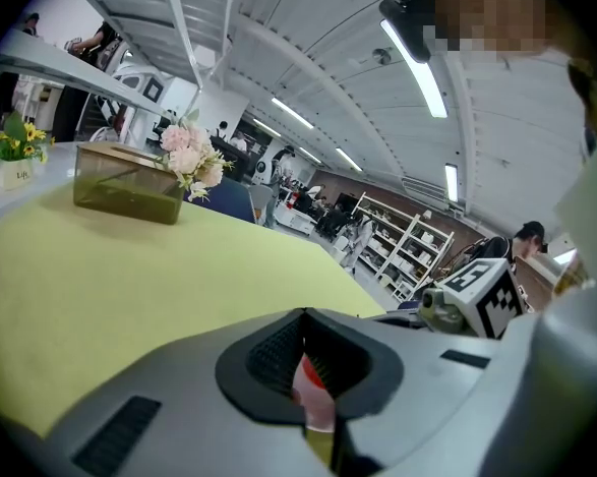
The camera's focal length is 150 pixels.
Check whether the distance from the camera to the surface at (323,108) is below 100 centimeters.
No
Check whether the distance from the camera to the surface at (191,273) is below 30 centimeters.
Yes
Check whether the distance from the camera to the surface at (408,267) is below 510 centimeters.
Yes
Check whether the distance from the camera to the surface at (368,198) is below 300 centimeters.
No
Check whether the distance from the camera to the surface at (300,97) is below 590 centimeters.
Yes
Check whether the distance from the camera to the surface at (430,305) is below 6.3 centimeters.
No
